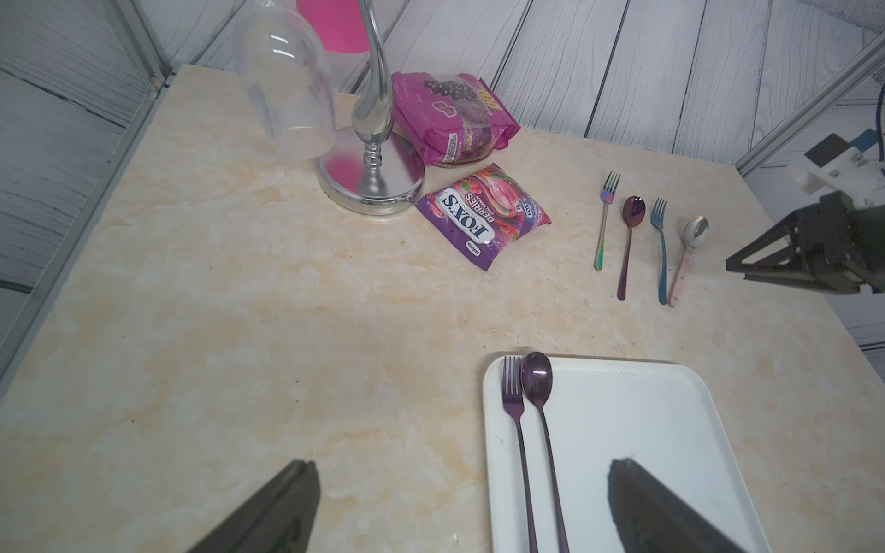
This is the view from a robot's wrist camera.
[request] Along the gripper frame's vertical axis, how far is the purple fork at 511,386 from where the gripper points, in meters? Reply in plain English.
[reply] The gripper's vertical error to the purple fork at 511,386, expressed in its own frame, is 0.149 meters down.
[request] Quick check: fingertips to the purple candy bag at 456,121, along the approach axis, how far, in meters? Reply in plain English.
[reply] Ignoring sideways offset, the purple candy bag at 456,121 is ahead of the fingertips along the tool axis by 0.400 meters.
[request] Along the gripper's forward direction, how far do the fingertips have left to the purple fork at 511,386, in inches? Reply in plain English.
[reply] The axial distance from the jaws to the purple fork at 511,386 is 7.3 inches.
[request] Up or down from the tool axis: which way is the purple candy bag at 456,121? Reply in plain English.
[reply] To aim directly at the purple candy bag at 456,121, the end effector must shift, in its own frame, up.
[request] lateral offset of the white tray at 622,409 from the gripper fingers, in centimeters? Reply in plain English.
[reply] The lateral offset of the white tray at 622,409 from the gripper fingertips is 20.0 centimeters right.
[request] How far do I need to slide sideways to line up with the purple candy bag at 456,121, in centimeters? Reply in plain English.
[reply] The left/right displacement of the purple candy bag at 456,121 relative to the tool tip is 1.1 centimeters right.
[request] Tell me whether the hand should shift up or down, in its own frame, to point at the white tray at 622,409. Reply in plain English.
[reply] For pointing at the white tray at 622,409, the required vertical shift in the gripper frame is down.
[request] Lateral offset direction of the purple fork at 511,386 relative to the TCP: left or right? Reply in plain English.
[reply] For alignment with the purple fork at 511,386, the direction of travel is right.
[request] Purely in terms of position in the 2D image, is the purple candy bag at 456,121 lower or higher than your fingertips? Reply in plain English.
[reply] The purple candy bag at 456,121 is higher in the 2D image.
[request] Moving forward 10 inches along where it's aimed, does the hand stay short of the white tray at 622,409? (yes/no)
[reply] No
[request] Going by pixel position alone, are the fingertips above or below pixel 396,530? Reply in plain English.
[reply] The fingertips appear above pixel 396,530 in the image.
